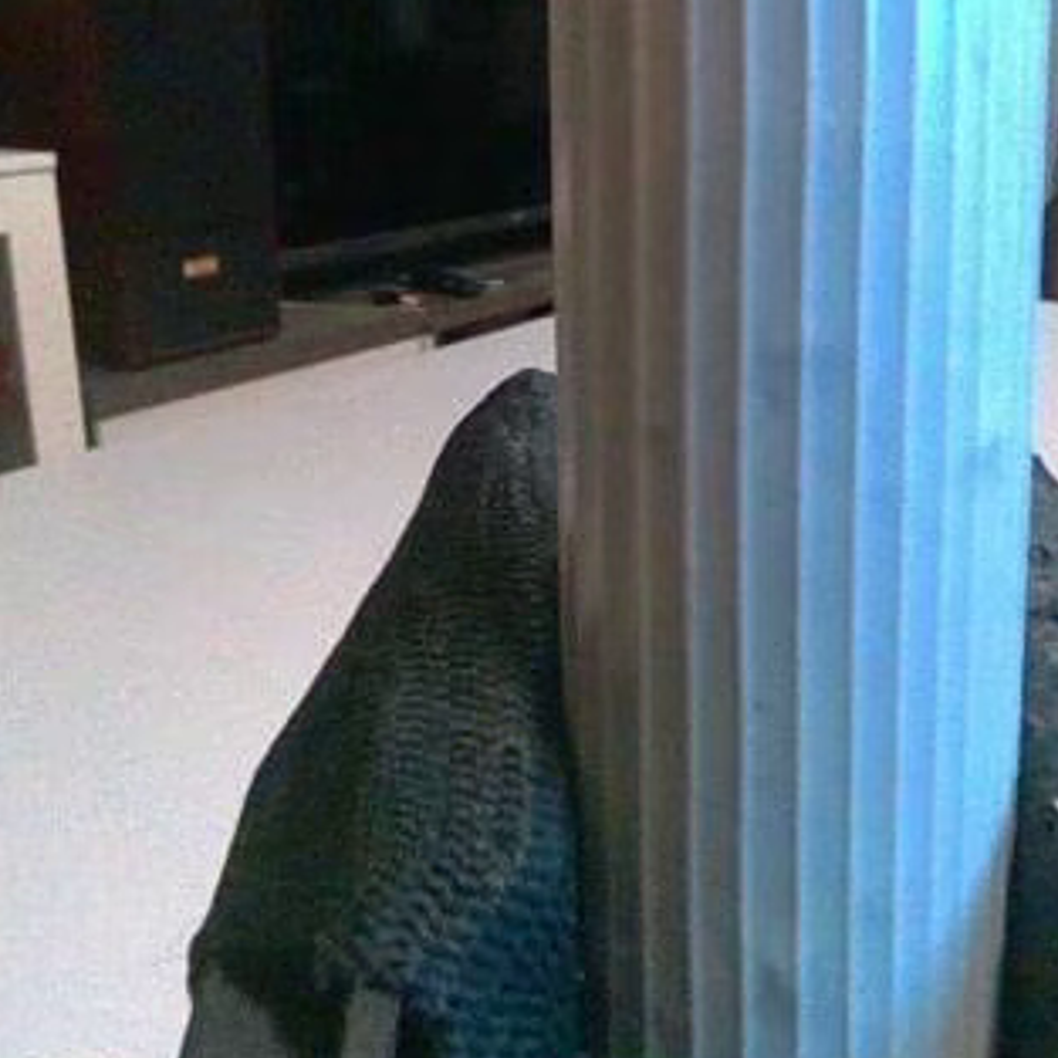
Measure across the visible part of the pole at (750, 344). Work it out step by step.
Physical span ≈ 2.2 cm
Endpoints: (559, 344), (1032, 344)
Span in pixels = 1032 - 559 = 473 px
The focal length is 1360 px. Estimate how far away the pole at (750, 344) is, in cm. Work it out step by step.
Depth = focal length · physical span / span in pixels = 1360 · 2.2 / 473 = 6.3 cm
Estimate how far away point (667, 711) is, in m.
0.06
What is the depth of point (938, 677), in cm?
6.0
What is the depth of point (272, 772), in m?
0.06
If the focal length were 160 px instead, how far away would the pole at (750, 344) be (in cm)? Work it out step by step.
Depth = focal length · physical span / span in pixels = 160 · 2.2 / 473 = 0.7 cm
